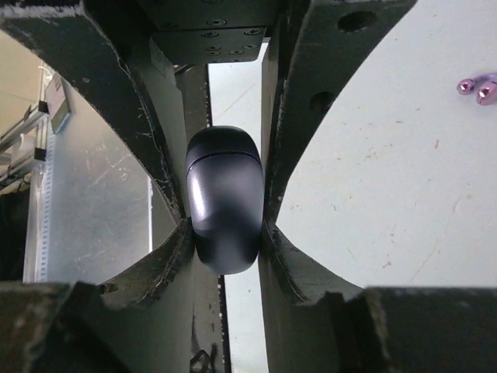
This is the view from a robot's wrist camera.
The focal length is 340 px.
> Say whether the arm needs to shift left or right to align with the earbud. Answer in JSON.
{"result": "right"}
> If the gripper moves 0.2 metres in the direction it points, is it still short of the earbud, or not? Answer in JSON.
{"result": false}
